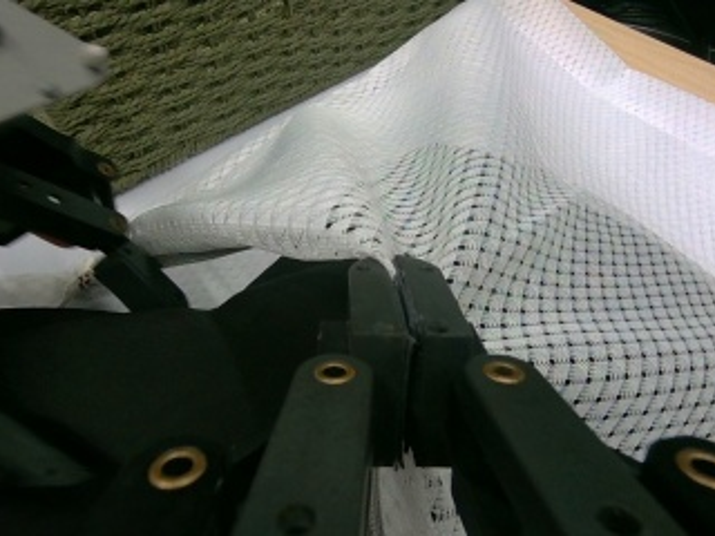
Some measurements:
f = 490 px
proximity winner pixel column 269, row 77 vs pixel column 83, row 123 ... Pixel column 83, row 123.
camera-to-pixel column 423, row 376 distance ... 82 millimetres.
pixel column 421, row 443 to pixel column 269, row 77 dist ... 279 millimetres.
